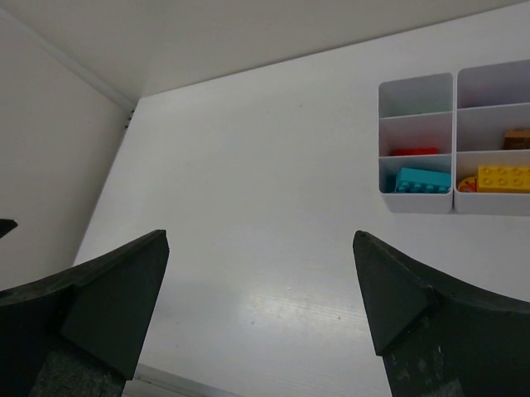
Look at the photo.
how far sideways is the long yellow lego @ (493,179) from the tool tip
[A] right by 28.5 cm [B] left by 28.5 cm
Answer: A
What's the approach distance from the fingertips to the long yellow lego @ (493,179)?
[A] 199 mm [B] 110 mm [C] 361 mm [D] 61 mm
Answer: A
